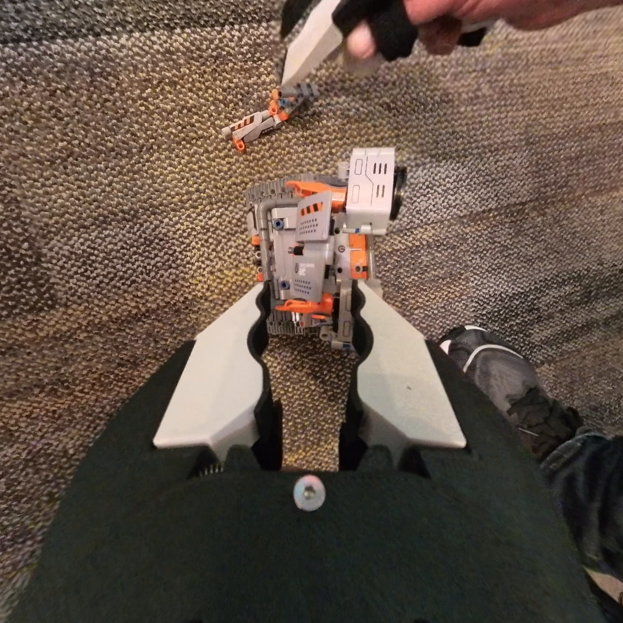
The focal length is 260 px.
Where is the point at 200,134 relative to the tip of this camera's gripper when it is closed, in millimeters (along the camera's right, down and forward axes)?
(-124, -182, 139)

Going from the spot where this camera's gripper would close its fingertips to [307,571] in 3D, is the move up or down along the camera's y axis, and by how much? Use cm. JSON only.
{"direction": "down", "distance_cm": 5.6}

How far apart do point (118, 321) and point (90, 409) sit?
10.7cm

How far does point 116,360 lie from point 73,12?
0.35 meters

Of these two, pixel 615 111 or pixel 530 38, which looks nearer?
pixel 530 38

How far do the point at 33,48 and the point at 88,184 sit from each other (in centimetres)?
12.8

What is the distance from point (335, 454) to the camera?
1.202 ft

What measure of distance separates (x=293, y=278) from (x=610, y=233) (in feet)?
1.82

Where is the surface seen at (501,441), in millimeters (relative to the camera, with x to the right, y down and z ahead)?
(45, 31, 61)

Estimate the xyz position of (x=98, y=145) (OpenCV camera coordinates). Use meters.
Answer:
(-0.223, -0.174, 0.274)

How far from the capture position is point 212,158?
296 millimetres

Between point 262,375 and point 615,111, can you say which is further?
point 615,111

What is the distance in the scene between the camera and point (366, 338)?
0.316 feet

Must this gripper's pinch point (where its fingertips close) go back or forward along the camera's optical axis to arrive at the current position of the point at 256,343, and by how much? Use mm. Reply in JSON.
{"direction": "back", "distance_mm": 52}

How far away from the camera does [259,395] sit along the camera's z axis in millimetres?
72

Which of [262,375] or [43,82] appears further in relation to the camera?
[43,82]

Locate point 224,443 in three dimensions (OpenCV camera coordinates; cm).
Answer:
(-2.1, 3.2, 6.4)

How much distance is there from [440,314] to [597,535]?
0.25 m

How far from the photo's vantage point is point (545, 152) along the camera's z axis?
38.0 centimetres

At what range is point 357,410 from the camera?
7.1 centimetres

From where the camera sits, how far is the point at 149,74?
0.28 meters

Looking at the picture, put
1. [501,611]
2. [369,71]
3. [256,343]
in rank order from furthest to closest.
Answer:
1. [369,71]
2. [256,343]
3. [501,611]

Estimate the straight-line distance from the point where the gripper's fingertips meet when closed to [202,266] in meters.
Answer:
0.20

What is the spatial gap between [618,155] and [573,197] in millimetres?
104

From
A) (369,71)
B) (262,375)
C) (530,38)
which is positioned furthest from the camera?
(530,38)

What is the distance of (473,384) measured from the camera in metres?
0.08

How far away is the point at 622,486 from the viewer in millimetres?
226
